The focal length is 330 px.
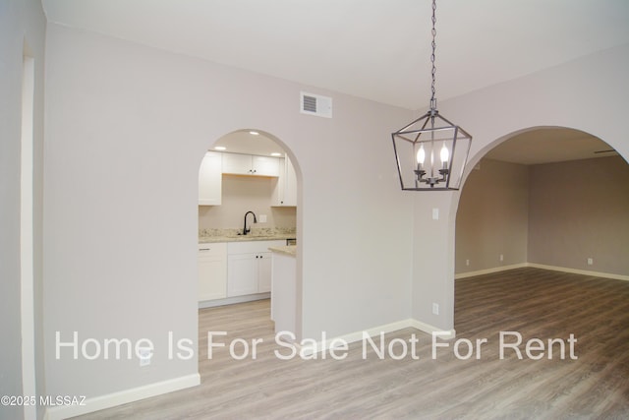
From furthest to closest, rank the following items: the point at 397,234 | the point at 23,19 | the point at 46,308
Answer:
the point at 397,234
the point at 46,308
the point at 23,19

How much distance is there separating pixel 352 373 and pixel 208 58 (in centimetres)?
293

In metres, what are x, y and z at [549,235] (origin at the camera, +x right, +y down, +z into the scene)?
(5.76, 0.63, 8.00)

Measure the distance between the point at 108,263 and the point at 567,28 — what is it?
3552mm

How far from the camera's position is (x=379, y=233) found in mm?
3738

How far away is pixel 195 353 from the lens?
2646 mm

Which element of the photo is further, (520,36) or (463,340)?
(463,340)

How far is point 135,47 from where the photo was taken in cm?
243

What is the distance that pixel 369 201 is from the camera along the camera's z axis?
12.0ft

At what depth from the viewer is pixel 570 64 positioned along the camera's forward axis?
2.65 metres

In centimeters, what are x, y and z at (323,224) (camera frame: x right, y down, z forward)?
(9, 15, 331)

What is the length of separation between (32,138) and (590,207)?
31.3 feet

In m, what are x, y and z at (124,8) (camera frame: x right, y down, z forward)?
(-1.18, -1.25, 2.03)

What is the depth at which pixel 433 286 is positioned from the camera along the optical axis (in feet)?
12.4

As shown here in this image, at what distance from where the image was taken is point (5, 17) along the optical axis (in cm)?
116

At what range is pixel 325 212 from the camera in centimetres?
332

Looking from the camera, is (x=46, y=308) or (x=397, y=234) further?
(x=397, y=234)

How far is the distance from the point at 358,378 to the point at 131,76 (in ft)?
9.80

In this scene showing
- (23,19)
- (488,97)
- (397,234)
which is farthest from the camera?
(397,234)

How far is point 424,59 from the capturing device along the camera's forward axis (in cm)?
266

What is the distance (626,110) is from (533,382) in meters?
2.21

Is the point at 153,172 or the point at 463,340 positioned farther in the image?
the point at 463,340

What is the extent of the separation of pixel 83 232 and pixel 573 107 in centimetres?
382
